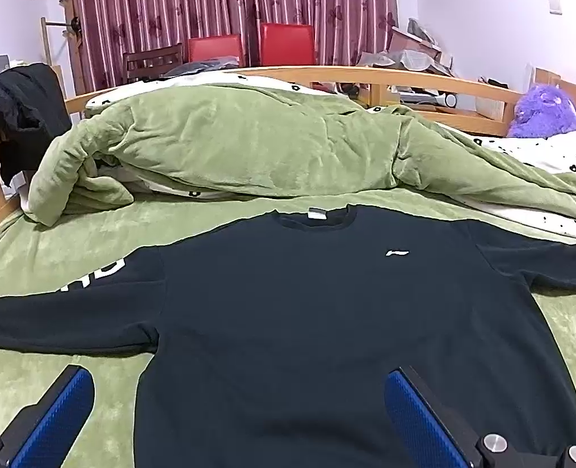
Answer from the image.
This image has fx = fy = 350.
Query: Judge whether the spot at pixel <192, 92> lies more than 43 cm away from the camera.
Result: yep
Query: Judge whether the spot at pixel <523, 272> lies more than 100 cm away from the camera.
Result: nope
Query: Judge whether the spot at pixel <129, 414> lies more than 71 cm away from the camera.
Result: nope
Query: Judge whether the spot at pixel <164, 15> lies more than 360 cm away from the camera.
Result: nope
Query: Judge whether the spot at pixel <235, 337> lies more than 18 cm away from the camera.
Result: yep
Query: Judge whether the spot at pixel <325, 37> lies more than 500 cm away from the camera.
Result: nope
